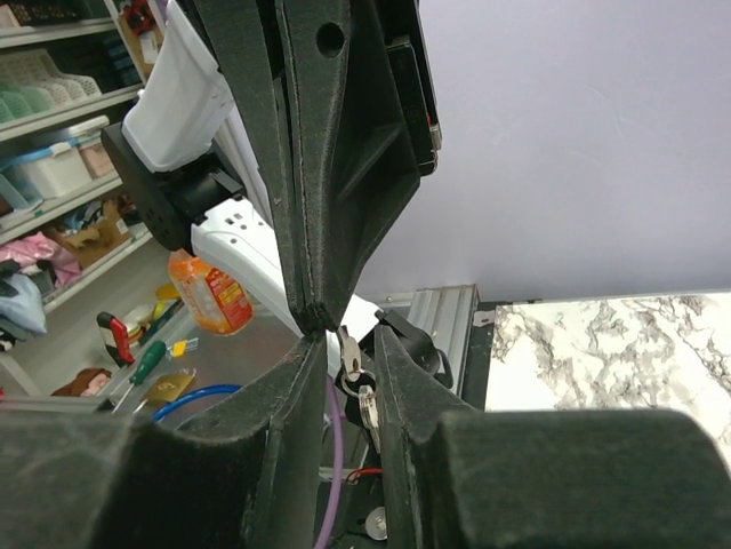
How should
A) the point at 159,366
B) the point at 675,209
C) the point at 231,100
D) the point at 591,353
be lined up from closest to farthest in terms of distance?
the point at 231,100 < the point at 591,353 < the point at 675,209 < the point at 159,366

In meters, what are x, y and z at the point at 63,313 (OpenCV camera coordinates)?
(-1.465, 0.177, 2.130)

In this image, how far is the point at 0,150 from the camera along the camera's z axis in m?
1.694

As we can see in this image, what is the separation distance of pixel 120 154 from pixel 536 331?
0.494 m

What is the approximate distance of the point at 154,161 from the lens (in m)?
0.391

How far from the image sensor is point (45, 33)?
187.6 cm

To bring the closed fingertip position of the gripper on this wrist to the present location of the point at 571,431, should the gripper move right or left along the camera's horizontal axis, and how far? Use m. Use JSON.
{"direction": "right", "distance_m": 0.022}

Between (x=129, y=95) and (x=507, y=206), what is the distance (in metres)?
2.241

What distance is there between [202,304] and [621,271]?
619 mm

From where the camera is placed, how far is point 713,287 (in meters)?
0.571

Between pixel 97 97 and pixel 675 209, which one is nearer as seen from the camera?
pixel 675 209

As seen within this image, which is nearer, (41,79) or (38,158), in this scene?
(38,158)

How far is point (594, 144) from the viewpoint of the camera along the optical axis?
0.524 m

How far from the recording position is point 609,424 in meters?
0.034

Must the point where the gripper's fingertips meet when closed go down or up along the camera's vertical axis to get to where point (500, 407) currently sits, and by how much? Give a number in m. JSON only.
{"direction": "down", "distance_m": 0.119}

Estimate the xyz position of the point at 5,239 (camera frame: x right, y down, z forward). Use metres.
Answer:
(-1.328, -0.136, 1.620)

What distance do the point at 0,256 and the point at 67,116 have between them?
2.271 feet

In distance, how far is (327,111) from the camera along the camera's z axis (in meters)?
0.125

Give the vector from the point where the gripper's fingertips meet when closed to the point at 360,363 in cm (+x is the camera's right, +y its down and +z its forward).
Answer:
(-0.1, 5.1, 22.1)

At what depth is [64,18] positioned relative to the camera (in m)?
1.968

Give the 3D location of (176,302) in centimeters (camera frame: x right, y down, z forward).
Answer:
(-100.7, 13.4, 234.5)

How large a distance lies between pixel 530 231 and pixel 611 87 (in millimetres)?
195

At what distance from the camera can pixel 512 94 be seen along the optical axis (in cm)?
51.9

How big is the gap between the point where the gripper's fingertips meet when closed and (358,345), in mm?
236

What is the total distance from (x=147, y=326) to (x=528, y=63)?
7.399 feet

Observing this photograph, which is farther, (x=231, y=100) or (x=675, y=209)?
(x=675, y=209)

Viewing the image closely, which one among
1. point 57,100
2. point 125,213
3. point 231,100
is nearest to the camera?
point 231,100
